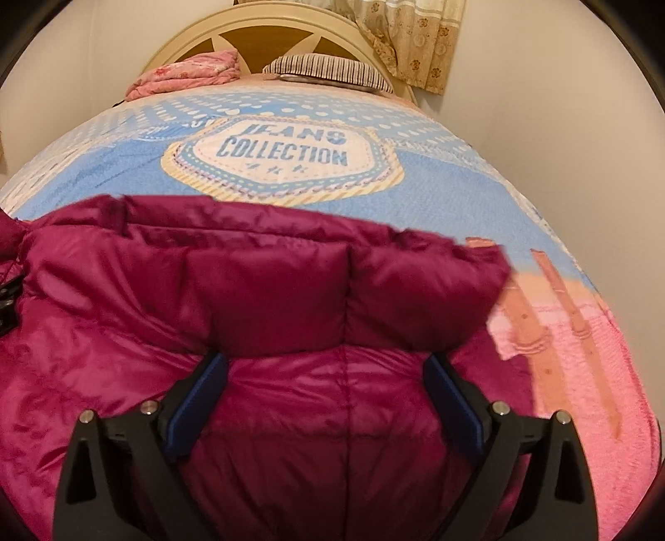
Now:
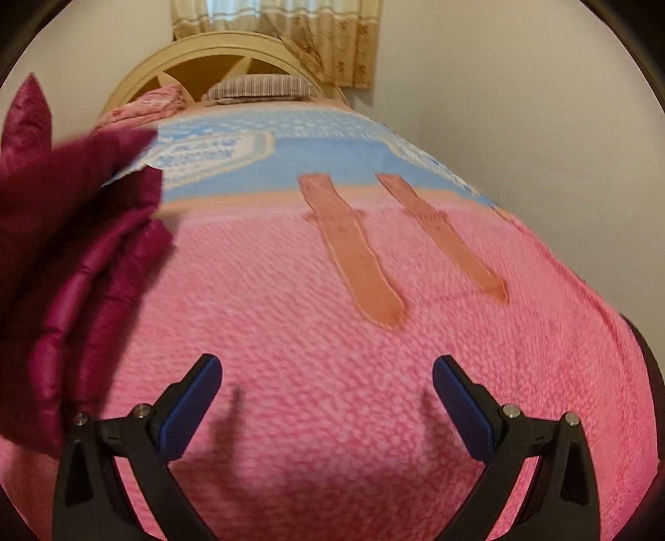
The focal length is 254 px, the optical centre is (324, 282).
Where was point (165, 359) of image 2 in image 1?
out of view
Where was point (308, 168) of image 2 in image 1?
[467, 223]
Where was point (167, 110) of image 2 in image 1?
[220, 77]
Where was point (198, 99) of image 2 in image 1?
[256, 70]
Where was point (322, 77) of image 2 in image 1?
[394, 71]
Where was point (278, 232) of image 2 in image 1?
hidden
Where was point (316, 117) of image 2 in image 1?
[411, 123]
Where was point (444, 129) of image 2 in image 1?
[511, 155]
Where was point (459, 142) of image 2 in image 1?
[526, 174]
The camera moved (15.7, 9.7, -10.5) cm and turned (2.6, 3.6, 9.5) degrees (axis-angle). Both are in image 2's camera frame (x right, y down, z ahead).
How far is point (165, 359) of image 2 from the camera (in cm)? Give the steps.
In image 1: out of view, so can't triangulate
Depth by eye ≈ 12.9 cm
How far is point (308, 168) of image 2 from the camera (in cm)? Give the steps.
In image 1: (467, 223)
Lens distortion: too large to triangulate
Depth by eye ≈ 36.5 cm
